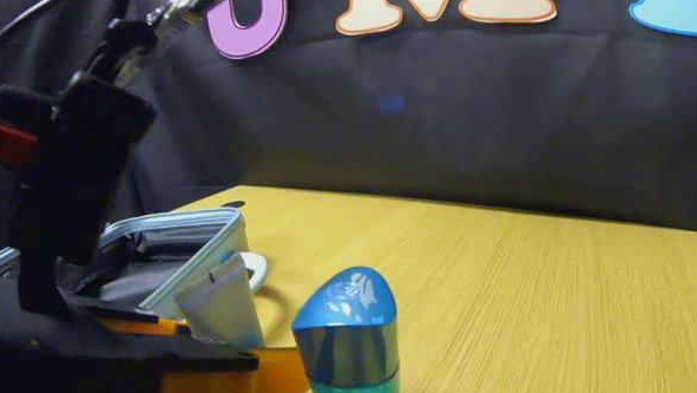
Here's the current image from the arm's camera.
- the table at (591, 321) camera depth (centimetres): 28
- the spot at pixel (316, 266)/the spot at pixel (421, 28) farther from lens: spot at pixel (421, 28)
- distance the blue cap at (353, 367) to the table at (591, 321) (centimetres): 27
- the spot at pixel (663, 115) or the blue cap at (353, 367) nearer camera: blue cap at (353, 367)
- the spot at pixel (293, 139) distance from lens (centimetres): 79
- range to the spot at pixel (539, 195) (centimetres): 57
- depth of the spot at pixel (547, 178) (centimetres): 55
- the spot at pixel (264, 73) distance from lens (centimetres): 76
